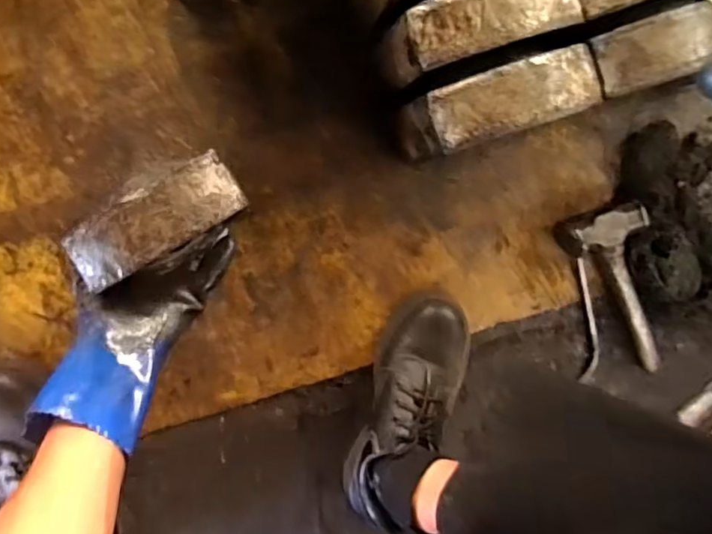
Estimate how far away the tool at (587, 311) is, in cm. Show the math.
Opposite edges: (583, 255), (588, 383)
Real size parallel to the image plane ~ 16.1 cm
Size in pixels = sqrt((588 - 583)**2 + (383 - 255)**2) = 128 px
Focal length ~ 570 px
Depth = focal length * real size / size in pixels = 570 * 16.1 / 128 = 71.7 cm
